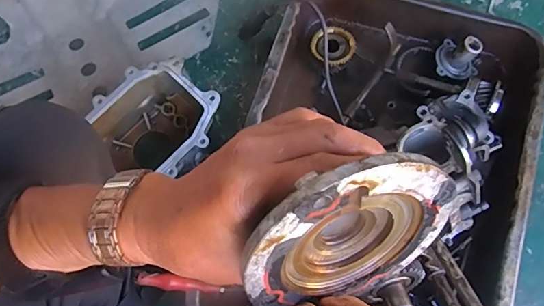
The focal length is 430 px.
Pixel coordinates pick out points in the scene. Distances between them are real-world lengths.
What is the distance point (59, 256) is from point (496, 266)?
0.573 m

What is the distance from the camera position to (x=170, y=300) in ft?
2.274

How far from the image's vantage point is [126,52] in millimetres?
807

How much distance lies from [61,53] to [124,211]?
0.704 metres

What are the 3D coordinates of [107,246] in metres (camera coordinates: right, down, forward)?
(-0.093, 0.053, 0.241)

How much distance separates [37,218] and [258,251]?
158 millimetres

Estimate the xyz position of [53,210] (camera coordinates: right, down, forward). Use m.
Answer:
(-0.135, 0.036, 0.265)

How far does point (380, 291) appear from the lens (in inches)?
21.30

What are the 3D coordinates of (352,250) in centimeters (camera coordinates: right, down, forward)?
(4.4, 5.4, 23.4)

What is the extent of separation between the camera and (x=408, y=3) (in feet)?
2.453

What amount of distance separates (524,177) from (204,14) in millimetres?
618

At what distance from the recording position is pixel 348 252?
0.234 meters

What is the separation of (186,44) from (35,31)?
0.306m

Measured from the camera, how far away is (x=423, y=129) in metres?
0.542

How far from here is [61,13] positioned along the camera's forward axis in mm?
851

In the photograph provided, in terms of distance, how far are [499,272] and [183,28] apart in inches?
26.80

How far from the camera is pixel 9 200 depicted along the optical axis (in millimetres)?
267

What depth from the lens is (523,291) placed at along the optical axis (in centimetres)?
67.8
